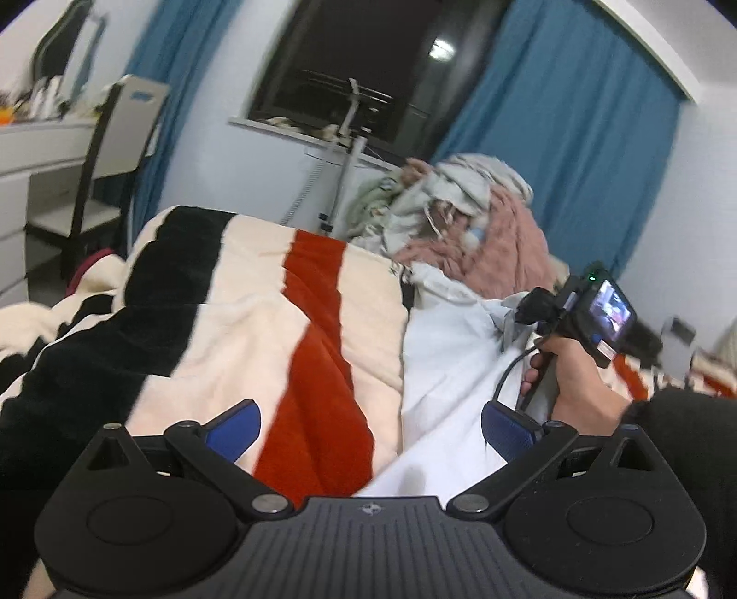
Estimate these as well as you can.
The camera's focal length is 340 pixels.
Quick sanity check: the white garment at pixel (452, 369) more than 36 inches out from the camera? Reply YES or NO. NO
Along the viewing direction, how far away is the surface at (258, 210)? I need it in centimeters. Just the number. 162.3
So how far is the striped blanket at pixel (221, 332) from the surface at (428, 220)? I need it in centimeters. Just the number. 109.7
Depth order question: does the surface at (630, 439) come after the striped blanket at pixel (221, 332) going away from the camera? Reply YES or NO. NO
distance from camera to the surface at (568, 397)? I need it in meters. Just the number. 0.315
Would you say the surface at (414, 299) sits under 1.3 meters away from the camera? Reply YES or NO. YES
